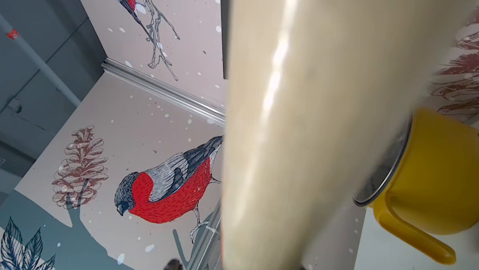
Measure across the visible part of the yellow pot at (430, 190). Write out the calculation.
Actual size: about 17.3 cm
Edges: (399, 238), (468, 125)
Size in pixels = sqrt((468 - 399)^2 + (238 - 125)^2) = 132 px
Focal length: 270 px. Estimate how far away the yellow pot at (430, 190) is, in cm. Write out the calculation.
Distance from the camera = focal length * actual size / size in pixels = 270 * 17.3 / 132 = 35.4 cm
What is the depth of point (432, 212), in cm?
34.9
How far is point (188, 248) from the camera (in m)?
0.722
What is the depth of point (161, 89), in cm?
90.4
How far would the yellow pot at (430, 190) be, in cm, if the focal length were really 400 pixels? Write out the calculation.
Distance from the camera = focal length * actual size / size in pixels = 400 * 17.3 / 132 = 52.4 cm
